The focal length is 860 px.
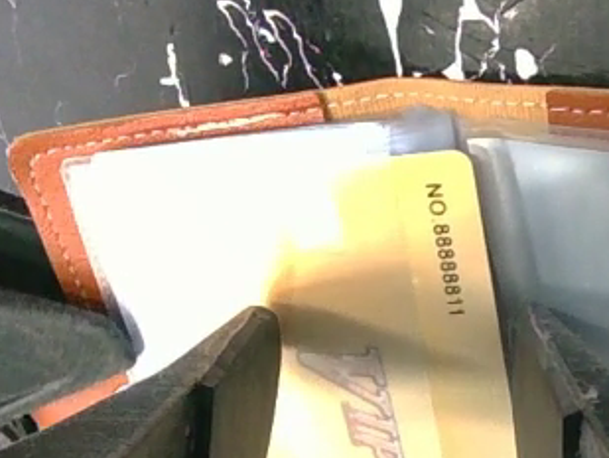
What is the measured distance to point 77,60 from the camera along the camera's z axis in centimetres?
22.1

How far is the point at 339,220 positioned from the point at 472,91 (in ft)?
0.100

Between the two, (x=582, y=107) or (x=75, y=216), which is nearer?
(x=582, y=107)

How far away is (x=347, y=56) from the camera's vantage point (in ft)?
0.505

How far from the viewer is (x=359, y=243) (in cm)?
14.4

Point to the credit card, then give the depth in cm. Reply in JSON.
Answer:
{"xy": [406, 397], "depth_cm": 15.3}

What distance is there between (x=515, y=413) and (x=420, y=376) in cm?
1.9

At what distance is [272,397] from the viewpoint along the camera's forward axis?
0.146 metres

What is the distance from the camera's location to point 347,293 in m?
0.149

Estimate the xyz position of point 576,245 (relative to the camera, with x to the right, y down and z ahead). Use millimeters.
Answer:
(42, 3, 128)

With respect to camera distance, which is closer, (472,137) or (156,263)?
(472,137)

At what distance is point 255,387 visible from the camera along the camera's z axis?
0.424 feet

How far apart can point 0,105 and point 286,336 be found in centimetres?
14.6

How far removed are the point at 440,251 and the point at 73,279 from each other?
71mm

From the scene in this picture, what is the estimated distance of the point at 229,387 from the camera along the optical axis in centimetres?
11.2

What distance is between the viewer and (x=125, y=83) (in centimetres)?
21.0

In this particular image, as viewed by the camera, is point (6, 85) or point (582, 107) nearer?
point (582, 107)

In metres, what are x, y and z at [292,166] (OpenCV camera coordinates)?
(-0.001, -0.010, 0.142)
